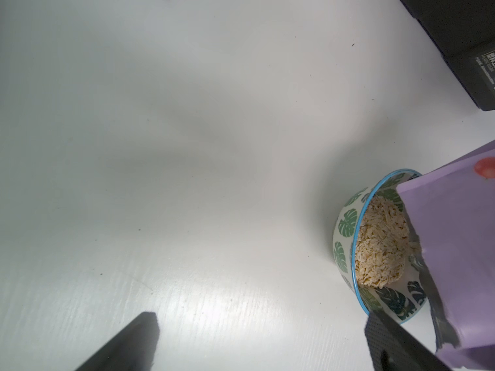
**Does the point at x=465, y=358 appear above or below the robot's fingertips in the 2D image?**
below

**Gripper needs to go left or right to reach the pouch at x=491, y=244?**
right

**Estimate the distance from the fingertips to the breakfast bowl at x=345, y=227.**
106 millimeters

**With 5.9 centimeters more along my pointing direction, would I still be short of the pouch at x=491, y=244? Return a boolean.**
false

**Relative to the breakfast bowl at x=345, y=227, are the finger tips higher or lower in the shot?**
lower

